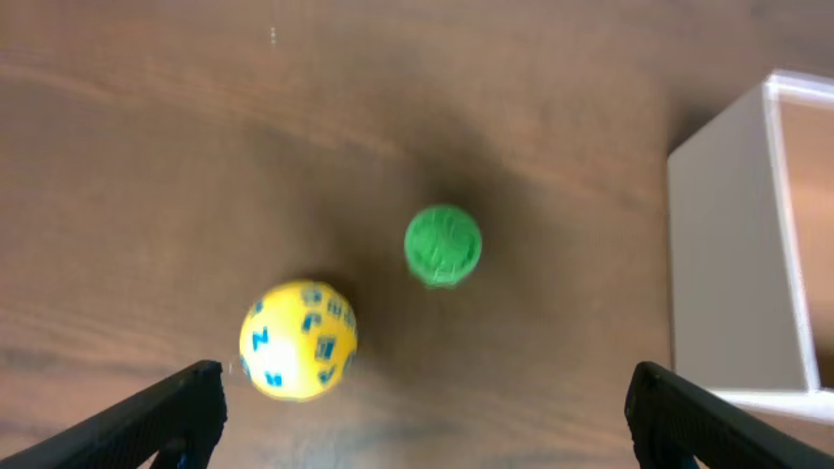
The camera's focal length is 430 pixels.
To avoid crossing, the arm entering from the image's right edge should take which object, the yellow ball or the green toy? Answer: the green toy
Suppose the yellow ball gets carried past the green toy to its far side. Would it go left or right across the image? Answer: right
